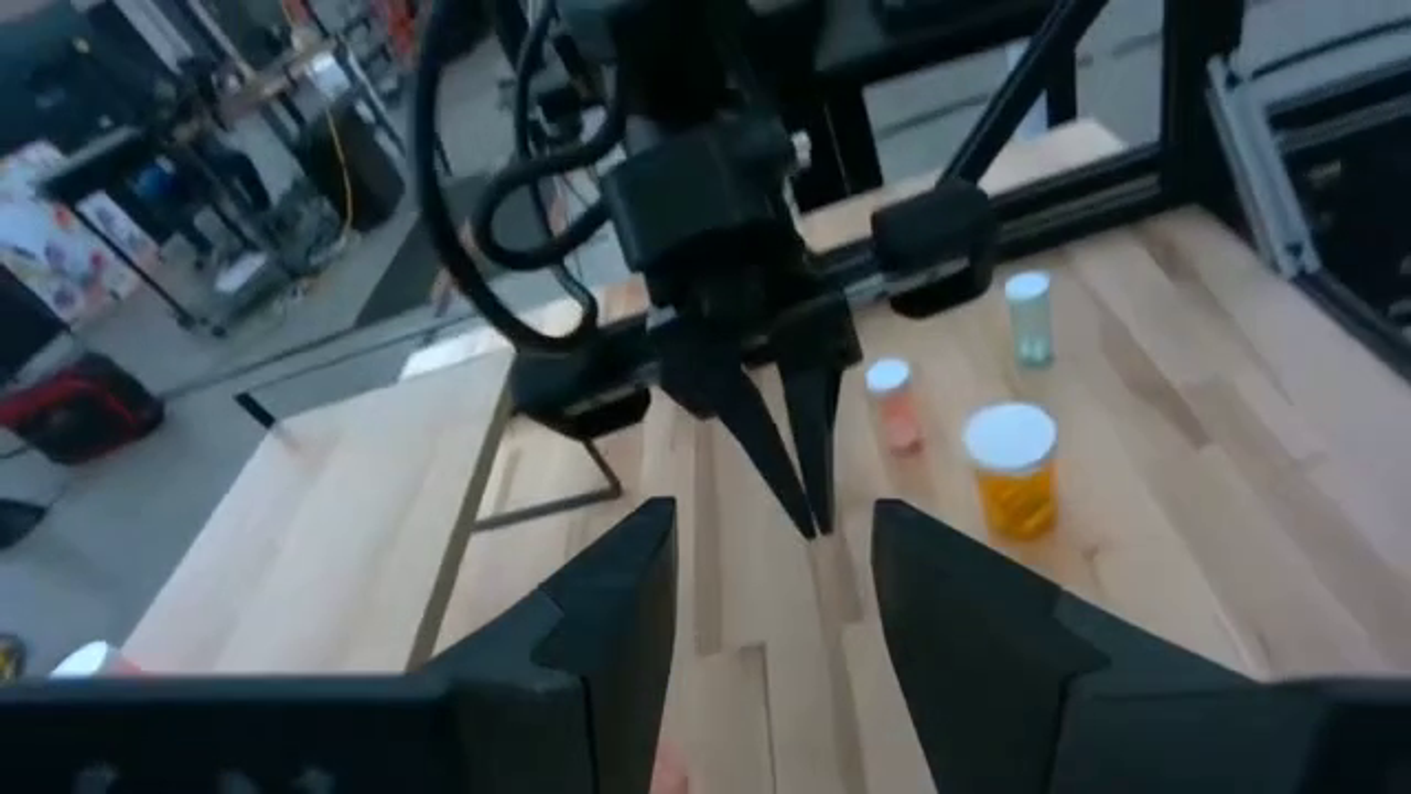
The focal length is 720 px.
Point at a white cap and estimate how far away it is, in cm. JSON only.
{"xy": [1010, 431], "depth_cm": 36.2}
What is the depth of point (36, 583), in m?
2.473
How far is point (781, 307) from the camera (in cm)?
26.0
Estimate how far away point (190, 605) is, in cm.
37.0
